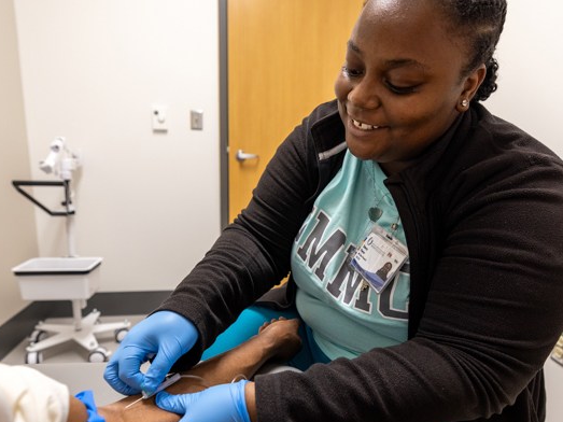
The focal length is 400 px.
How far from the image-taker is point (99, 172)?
89.5 inches

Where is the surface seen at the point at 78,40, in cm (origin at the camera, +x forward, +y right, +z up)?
(217, -111, 92)

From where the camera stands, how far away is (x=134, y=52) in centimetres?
224

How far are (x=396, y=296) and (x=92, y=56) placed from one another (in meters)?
2.15

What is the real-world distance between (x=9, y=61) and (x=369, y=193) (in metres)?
2.10

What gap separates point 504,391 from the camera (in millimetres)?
620

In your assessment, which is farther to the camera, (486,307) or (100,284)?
(100,284)

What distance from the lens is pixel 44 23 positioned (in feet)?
6.97

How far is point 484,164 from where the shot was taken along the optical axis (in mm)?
716

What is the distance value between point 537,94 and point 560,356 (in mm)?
848

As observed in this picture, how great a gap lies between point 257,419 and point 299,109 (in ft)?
7.18

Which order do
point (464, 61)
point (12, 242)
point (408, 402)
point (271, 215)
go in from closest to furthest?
1. point (408, 402)
2. point (464, 61)
3. point (271, 215)
4. point (12, 242)

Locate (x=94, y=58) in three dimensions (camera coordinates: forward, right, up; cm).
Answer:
(219, -104, 83)

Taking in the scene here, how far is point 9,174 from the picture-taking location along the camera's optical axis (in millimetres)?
2017

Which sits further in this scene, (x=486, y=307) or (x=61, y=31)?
(x=61, y=31)

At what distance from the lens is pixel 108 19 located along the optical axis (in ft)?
7.17

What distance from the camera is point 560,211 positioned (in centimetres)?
66

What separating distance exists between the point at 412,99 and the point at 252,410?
1.88 feet

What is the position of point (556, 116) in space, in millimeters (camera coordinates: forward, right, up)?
(1367, 844, 287)

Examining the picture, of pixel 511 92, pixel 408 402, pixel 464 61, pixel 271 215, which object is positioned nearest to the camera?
pixel 408 402

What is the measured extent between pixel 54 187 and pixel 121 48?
2.86ft

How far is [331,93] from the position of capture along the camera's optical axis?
2574mm

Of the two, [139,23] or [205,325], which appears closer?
[205,325]
